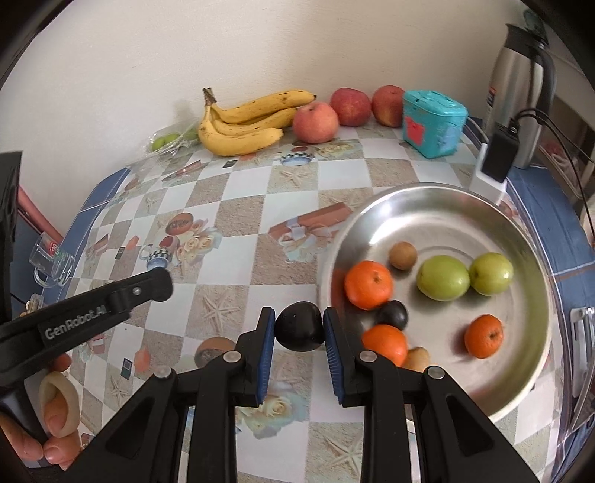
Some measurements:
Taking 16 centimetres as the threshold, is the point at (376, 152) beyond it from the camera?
yes
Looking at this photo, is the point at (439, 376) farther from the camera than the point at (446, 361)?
no
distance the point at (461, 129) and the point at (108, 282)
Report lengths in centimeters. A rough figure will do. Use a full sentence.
Measured point to point, the point at (461, 129) and the point at (108, 282) are 59 centimetres apart.
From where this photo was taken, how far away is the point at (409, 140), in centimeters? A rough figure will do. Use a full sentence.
In camera coordinates, the point at (409, 140) has a depth of 29 centimetres.
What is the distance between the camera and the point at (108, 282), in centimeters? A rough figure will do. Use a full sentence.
The z-distance from the camera to the point at (108, 282) is 27 centimetres.
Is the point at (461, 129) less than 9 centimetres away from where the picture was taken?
no
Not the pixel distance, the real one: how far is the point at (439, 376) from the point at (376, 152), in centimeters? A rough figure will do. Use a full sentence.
The point at (439, 376) and the point at (376, 152) sit about 31 centimetres from each other.
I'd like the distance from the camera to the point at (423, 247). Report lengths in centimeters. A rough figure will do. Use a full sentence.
Measured from the camera, the point at (423, 247) is 20 centimetres away.
